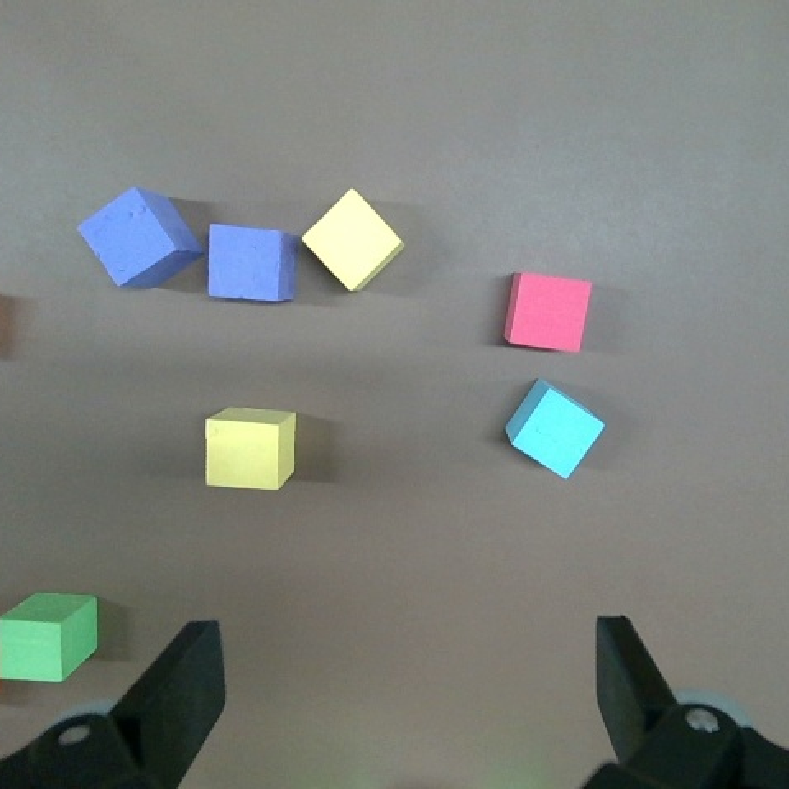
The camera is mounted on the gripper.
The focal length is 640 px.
Query: Say the light blue block seen at (553, 428) is blown rightward. Does it drift toward the middle or the edge of the image?
[A] the middle
[B] the edge
Result: [B] the edge
Query: In the camera image, which side of the light blue block seen at (553, 428), right or left, is the one nearer the gripper?
[A] left
[B] right
Result: [A] left
